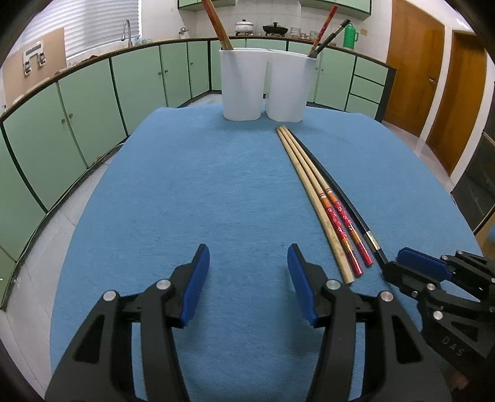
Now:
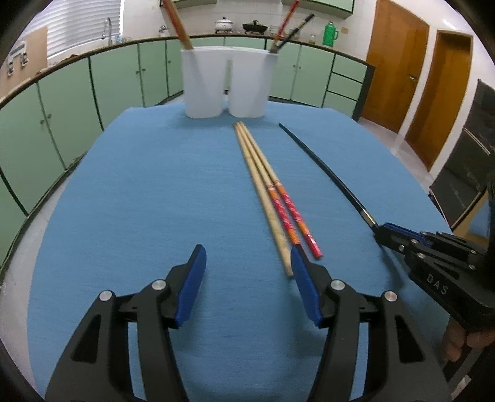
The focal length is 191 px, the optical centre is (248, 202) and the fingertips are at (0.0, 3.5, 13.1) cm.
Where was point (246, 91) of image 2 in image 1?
[286, 95]
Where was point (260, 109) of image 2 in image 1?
[300, 113]
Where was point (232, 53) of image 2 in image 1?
[272, 56]
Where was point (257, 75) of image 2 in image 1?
[297, 79]
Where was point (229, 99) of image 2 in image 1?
[267, 102]
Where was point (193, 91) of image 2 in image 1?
[233, 93]
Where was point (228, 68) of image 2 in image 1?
[267, 71]
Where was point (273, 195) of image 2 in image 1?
[326, 203]
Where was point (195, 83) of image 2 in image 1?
[234, 85]
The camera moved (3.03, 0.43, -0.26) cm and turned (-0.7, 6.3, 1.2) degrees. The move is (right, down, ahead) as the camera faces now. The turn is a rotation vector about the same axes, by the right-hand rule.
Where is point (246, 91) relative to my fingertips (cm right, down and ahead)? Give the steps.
Same point in image 1: (286, 95)
Lens distortion: too large to triangulate
Depth by eye ≈ 26.8 cm
Right of the camera ≈ -0.4 cm
Down from the camera ≈ -17.8 cm
Offset = (right, down, depth) − fingertips = (-0.4, -17.8, 26.8) − (0.0, 3.5, 13.1) = (-0.4, -21.3, 13.7) cm
If I closed now, would that point be between the fingertips? no
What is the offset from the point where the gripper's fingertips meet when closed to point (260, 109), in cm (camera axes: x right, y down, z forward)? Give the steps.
Same point in image 1: (300, 113)
Lens distortion: too large to triangulate
Depth by eye ≈ 30.1 cm
Right of the camera ≈ 1.9 cm
Down from the camera ≈ -16.1 cm
Offset = (right, down, depth) − fingertips = (1.9, -16.1, 30.1) − (0.0, 3.5, 13.1) = (1.9, -19.6, 17.0) cm
If I closed now, would that point be between the fingertips? no
